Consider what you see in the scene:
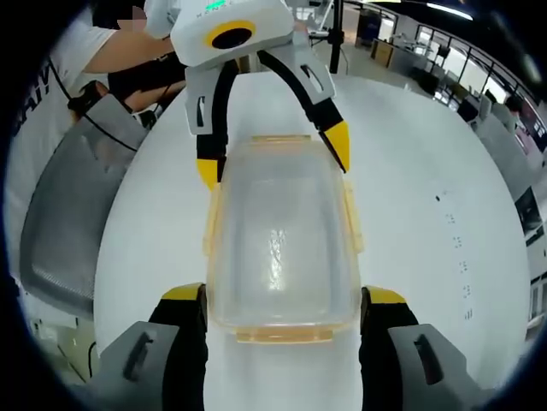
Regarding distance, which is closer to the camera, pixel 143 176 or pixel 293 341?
pixel 293 341

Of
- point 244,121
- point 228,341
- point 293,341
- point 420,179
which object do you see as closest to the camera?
point 293,341

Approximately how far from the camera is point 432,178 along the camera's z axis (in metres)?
0.24

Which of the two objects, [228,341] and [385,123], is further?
[385,123]

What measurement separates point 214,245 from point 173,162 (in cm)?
21.9

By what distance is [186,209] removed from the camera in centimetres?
21.9

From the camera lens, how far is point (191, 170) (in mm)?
252

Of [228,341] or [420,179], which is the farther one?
[420,179]

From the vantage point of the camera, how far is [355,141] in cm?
27.7

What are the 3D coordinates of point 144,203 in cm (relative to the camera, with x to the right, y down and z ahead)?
(-21.5, -0.8, 22.8)

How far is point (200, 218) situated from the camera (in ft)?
0.70

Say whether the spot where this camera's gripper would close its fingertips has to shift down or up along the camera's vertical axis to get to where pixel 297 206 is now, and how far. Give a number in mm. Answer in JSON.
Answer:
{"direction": "up", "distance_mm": 57}

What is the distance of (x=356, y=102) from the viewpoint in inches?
13.97

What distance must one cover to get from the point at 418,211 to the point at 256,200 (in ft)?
0.75

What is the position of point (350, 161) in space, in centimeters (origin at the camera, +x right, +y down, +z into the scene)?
(10.6, -7.1, 25.4)

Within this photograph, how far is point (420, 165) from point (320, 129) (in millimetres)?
265

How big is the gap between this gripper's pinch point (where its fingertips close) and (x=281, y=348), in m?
0.09

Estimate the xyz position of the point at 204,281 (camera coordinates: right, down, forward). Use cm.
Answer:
(-8.3, 7.9, 17.5)

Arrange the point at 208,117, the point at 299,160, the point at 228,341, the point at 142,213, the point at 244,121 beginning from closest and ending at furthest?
the point at 208,117 < the point at 228,341 < the point at 299,160 < the point at 142,213 < the point at 244,121

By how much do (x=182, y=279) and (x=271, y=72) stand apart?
1.934 feet

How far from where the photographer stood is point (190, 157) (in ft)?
0.88

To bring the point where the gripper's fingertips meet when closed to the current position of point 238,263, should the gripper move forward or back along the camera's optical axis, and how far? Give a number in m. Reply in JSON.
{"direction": "forward", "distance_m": 0.026}

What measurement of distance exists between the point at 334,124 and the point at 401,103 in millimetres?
482

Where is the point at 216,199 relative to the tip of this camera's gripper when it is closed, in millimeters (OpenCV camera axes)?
(-64, -63, 17)

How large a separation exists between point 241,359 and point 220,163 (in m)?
0.19

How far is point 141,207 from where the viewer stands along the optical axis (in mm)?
224

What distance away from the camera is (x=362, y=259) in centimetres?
18.4
